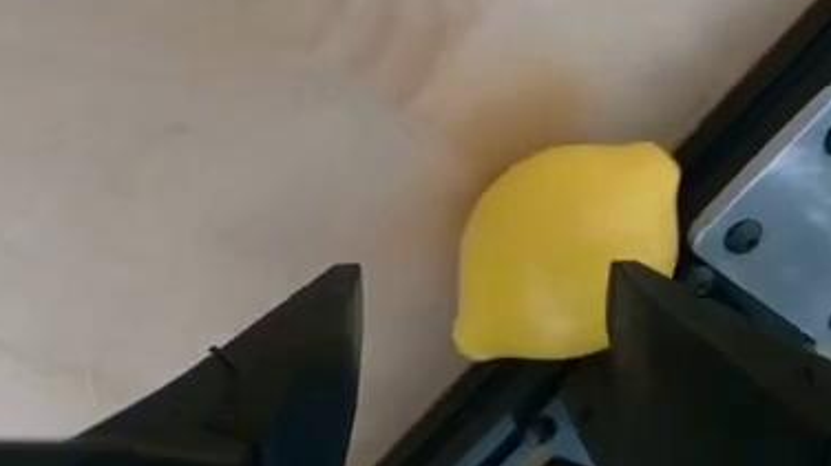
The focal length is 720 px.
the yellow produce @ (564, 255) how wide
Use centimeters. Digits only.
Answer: 4.6
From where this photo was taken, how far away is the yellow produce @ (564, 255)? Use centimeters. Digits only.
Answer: 14.8
